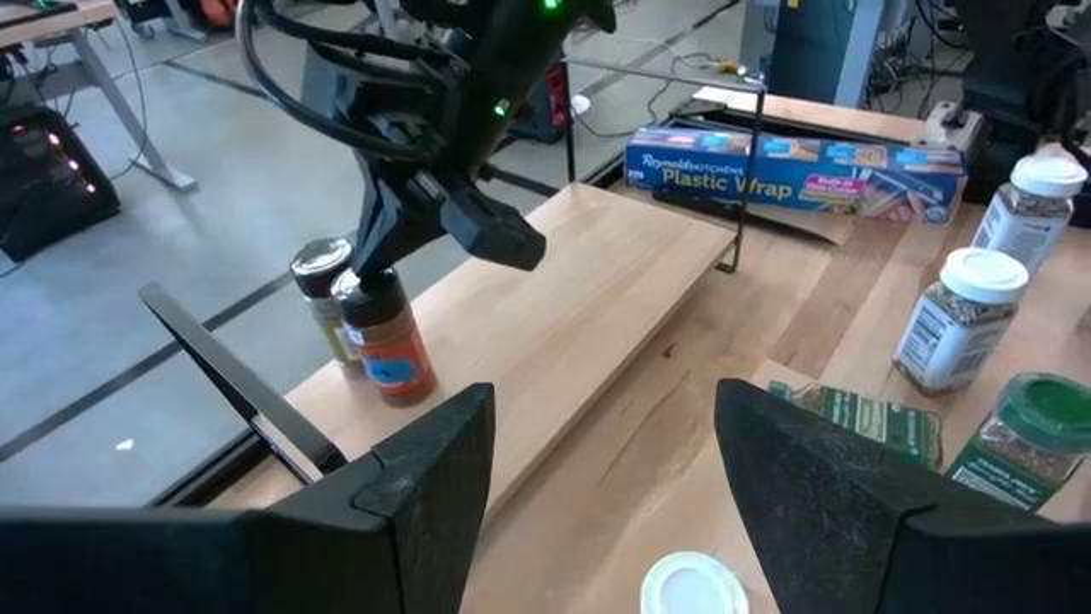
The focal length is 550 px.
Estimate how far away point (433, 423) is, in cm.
8.4
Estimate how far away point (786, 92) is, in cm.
225.2
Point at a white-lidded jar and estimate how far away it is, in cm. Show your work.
Position in the image: (967, 306)
Edges: (915, 384), (1004, 255)
Size in the image = √((1004 - 915)² + (384 - 255)²) = 157 px
Actual size ≈ 11.0 cm
Depth = focal length × actual size / size in the image = 550 × 11.0 / 157 = 38.5 cm
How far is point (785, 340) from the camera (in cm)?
47.5
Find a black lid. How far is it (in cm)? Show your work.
Position in the image: (319, 263)
Edges: (303, 292), (335, 239)
Size in the image = √((335 - 303)² + (292 - 239)²) = 62 px
Actual size ≈ 4.3 cm
Depth = focal length × actual size / size in the image = 550 × 4.3 / 62 = 38.1 cm
